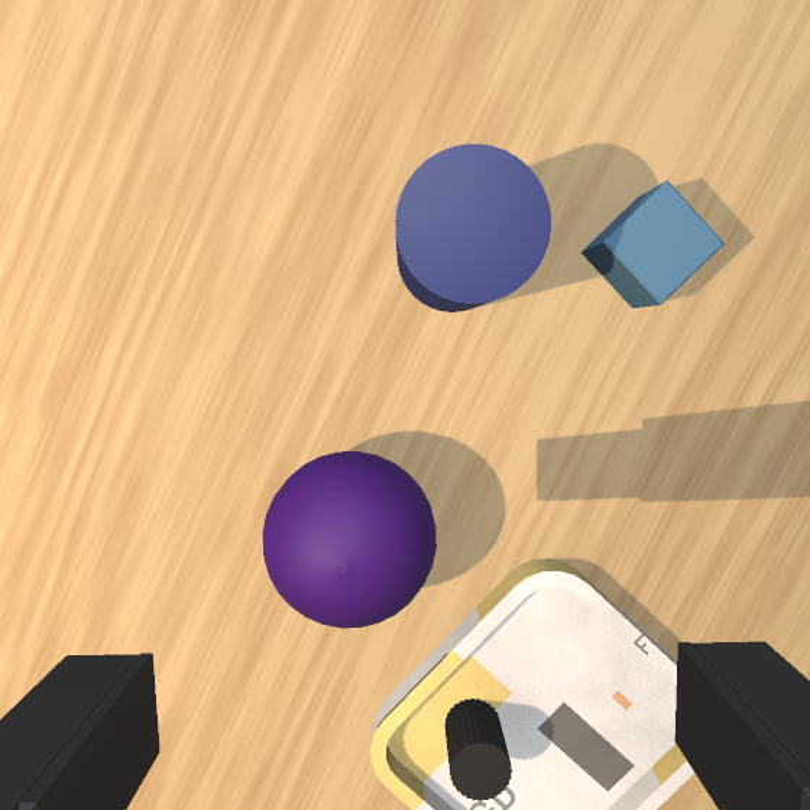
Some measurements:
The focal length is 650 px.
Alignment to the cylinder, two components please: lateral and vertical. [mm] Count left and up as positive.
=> -15, +84
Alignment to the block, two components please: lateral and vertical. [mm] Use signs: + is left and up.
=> -76, +84
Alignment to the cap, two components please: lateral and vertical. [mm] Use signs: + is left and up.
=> -22, -84
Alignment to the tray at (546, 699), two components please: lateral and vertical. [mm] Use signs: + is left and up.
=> -51, -82
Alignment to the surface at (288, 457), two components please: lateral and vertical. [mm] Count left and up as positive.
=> +45, +11
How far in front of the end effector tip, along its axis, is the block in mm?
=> 112
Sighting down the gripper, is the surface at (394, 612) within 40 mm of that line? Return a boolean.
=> true
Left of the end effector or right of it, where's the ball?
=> left
